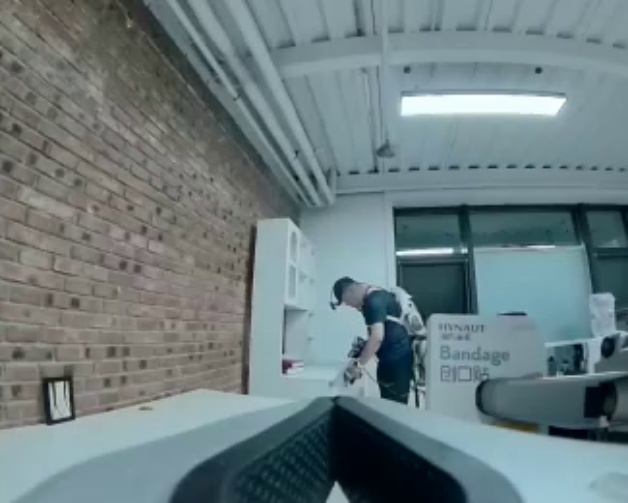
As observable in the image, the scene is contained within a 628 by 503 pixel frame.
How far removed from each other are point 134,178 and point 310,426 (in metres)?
1.390

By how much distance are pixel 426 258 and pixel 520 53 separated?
2.475 metres

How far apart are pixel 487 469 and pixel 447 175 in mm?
3745

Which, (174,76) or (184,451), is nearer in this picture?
(184,451)

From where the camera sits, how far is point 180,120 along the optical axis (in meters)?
1.474

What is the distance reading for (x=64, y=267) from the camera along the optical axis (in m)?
0.838

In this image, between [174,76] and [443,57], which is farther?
[443,57]

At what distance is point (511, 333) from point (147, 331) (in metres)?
1.405

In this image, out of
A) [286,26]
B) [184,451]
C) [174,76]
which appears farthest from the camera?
[286,26]

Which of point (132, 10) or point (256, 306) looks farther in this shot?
point (256, 306)

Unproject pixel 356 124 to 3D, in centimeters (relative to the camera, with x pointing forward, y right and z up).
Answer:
(268.4, 40.8, 124.0)

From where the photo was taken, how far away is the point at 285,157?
268.6 cm

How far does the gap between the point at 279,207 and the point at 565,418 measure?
2.984 meters

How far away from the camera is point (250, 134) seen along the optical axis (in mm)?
2303

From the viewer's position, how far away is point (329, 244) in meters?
3.444

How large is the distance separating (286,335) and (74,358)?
76.96 inches

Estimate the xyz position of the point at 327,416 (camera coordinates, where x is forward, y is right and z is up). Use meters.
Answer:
(0.102, 0.005, -0.063)

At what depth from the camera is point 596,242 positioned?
2.983 metres

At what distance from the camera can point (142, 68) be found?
115.3cm

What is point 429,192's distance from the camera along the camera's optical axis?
336.0 centimetres

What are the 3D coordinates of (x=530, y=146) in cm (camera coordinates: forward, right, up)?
(268.6, 241.9, 120.0)

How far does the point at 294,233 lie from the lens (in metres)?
2.408

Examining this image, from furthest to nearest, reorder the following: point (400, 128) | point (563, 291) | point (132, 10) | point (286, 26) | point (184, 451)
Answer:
point (563, 291) → point (400, 128) → point (286, 26) → point (132, 10) → point (184, 451)
